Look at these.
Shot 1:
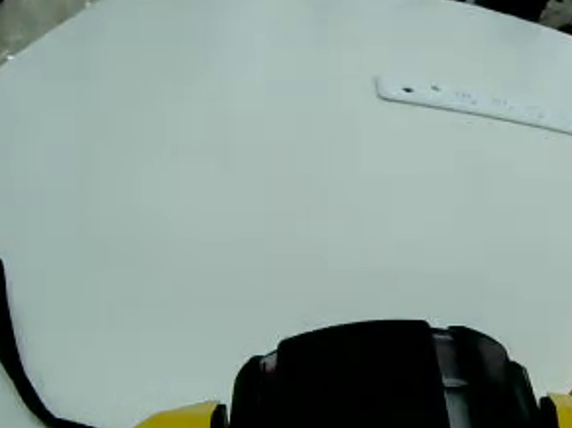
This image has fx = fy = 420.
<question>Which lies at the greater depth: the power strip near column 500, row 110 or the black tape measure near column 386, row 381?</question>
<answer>The power strip.</answer>
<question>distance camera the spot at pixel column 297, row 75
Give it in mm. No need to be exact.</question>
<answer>About 370 mm.</answer>
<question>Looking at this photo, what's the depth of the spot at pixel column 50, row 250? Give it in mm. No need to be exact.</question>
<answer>About 203 mm.</answer>
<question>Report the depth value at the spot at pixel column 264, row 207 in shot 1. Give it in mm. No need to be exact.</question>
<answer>About 237 mm.</answer>
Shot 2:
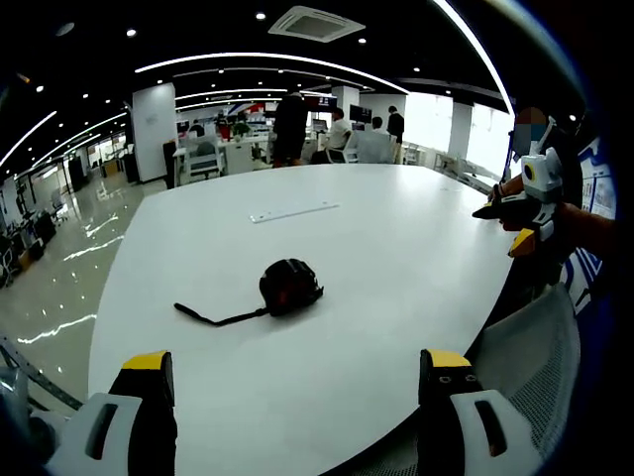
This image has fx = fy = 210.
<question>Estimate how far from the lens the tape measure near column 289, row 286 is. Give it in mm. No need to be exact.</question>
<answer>About 302 mm.</answer>
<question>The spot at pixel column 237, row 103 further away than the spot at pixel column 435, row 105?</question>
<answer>Yep.</answer>
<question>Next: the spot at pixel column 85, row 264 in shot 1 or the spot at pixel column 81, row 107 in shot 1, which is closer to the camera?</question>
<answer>The spot at pixel column 85, row 264 in shot 1.</answer>
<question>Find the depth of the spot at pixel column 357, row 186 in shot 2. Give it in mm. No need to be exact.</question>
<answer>About 891 mm.</answer>
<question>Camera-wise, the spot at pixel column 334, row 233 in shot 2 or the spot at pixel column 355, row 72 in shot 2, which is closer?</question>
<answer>The spot at pixel column 334, row 233 in shot 2.</answer>
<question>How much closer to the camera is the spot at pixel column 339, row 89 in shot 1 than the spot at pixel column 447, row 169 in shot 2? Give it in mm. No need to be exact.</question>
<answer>3707 mm.</answer>
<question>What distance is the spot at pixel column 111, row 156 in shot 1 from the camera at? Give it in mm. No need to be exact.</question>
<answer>About 265 mm.</answer>
